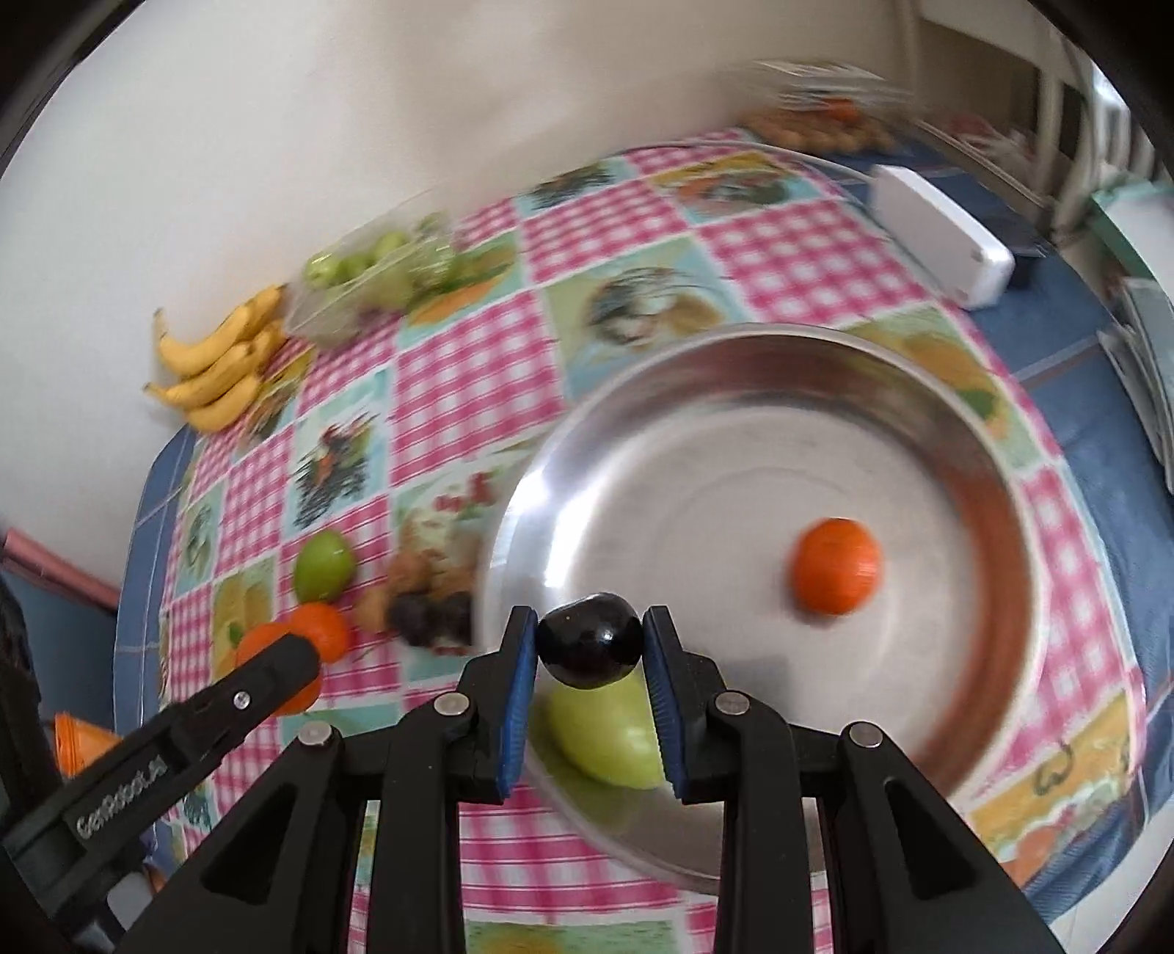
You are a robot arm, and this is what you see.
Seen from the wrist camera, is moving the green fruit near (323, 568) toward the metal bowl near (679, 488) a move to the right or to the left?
right
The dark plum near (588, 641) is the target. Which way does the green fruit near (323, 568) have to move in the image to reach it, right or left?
right
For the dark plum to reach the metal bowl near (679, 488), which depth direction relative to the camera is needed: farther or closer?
farther
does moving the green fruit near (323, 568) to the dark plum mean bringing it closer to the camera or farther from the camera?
closer
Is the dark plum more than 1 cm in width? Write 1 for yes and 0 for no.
1
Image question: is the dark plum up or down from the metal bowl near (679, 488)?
down
